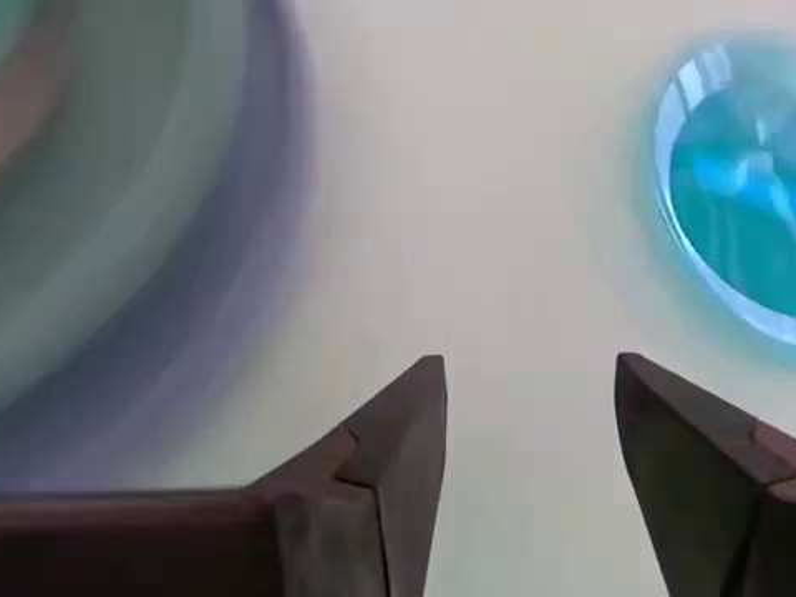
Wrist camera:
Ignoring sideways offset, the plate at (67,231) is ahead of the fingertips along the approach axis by 5.6 cm.
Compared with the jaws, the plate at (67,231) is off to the left.
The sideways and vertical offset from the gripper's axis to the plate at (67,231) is 13.1 cm to the left and 2.0 cm up.
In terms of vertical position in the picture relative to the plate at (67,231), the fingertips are further down.
